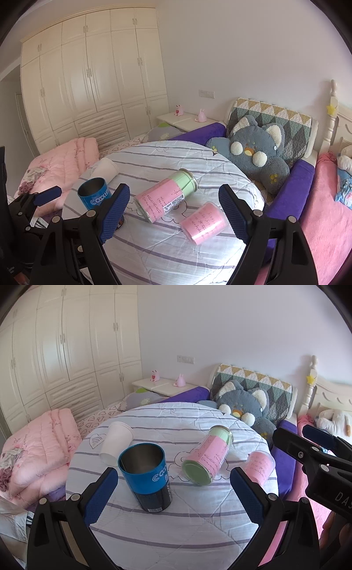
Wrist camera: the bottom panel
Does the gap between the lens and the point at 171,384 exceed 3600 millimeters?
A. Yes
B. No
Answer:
B
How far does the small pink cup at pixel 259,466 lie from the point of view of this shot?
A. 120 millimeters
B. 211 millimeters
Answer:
B
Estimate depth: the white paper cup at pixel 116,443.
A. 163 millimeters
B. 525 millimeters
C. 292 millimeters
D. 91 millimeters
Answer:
C
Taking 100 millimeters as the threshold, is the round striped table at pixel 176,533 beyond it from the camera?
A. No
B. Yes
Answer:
B
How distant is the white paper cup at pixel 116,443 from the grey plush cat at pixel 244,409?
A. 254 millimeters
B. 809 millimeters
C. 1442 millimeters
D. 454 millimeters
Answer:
B
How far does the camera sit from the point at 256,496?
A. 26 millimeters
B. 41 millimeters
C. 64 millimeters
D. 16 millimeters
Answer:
C
